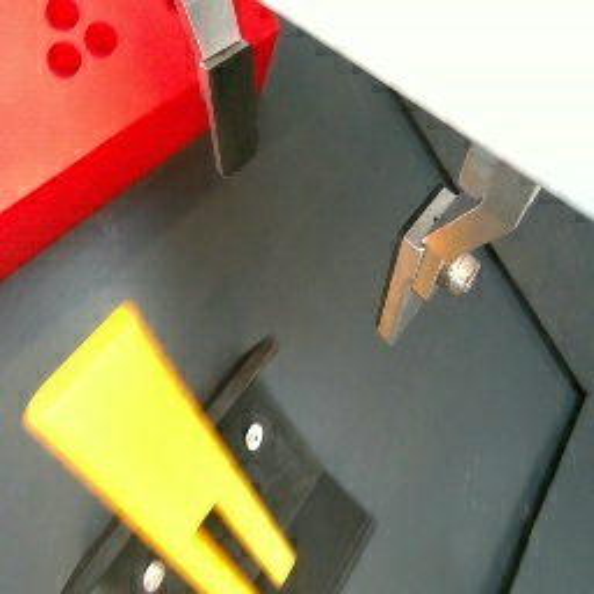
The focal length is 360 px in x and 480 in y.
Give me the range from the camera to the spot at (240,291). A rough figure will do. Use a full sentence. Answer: Measured from the camera, the spot at (240,291) is 24 centimeters away.
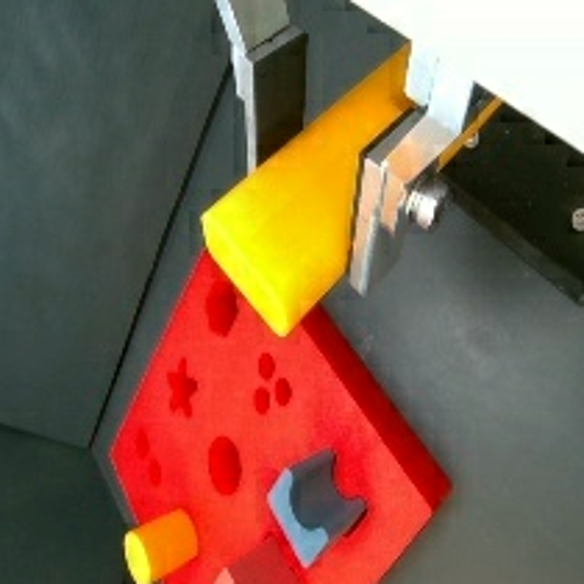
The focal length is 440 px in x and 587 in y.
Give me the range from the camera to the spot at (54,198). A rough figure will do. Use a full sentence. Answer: Measured from the camera, the spot at (54,198) is 43 centimeters away.
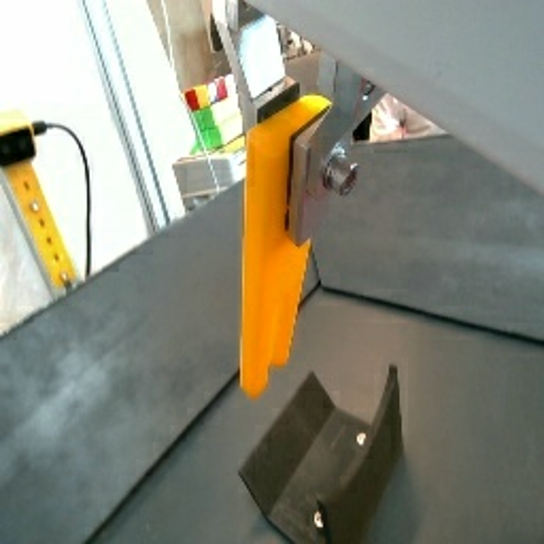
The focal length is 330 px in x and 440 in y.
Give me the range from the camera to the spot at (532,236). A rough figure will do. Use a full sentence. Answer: Measured from the camera, the spot at (532,236) is 39 centimeters away.
